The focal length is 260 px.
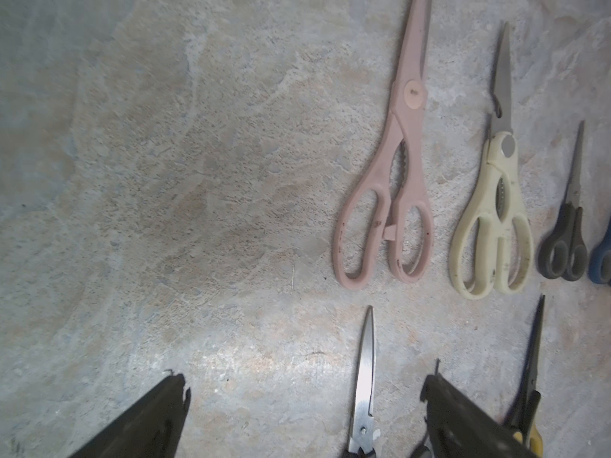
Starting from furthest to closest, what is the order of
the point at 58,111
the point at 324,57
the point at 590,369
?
the point at 590,369 → the point at 324,57 → the point at 58,111

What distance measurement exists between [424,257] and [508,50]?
16.1cm

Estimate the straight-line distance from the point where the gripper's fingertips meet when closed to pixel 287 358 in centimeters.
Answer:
7.0

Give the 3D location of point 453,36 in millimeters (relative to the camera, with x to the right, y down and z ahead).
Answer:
(103, -126, 184)

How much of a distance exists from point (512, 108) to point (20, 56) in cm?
30.3

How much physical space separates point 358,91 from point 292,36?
0.156ft

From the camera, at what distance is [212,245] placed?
0.465 ft

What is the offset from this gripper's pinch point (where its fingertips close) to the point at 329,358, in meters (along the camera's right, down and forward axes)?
(0.015, 0.027, 0.075)

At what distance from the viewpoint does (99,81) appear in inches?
4.84

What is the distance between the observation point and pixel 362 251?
17.1 centimetres

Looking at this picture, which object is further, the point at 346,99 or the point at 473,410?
the point at 346,99

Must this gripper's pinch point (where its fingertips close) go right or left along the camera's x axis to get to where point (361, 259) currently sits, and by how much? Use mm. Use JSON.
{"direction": "right", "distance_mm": 37}

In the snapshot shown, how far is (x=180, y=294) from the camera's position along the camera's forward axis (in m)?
0.14

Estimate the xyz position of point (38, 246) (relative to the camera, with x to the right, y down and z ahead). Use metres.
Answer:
(-0.123, 0.008, 0.118)

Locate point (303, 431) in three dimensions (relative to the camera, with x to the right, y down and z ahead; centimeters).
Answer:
(-0.1, 12.5, 16.4)

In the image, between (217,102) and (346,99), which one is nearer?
(217,102)

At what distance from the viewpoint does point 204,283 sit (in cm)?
14.1

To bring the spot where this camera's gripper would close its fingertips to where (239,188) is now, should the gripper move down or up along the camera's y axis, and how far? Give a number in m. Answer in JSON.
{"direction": "up", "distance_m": 0.075}

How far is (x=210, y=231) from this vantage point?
141mm

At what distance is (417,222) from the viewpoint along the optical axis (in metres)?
0.18

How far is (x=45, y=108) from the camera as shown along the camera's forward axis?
0.12 m

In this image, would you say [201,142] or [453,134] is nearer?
[201,142]

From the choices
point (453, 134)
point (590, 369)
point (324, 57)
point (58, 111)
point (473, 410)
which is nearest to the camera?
point (473, 410)

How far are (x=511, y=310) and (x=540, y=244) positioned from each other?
6.2cm

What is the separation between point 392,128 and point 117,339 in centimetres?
19.2

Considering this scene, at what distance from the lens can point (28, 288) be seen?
0.386 feet

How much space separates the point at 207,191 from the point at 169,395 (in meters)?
0.09
